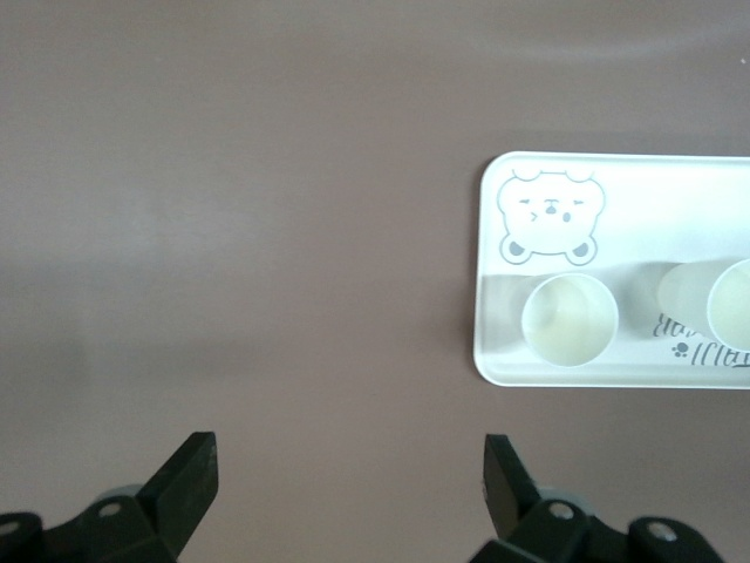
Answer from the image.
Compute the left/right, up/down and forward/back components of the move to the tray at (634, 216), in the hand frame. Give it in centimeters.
25.3 cm right, 10.5 cm up and 27.6 cm forward in the hand's frame.
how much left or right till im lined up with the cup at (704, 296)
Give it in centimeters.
Probably 27.2 cm right.
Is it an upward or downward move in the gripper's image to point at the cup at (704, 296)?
Go up to aim at the cup at (704, 296).
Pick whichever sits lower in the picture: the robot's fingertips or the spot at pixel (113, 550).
The spot at pixel (113, 550) is lower in the picture.
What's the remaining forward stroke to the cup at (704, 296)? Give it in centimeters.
Around 20.2 cm to go.
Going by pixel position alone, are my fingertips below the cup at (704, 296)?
Yes.
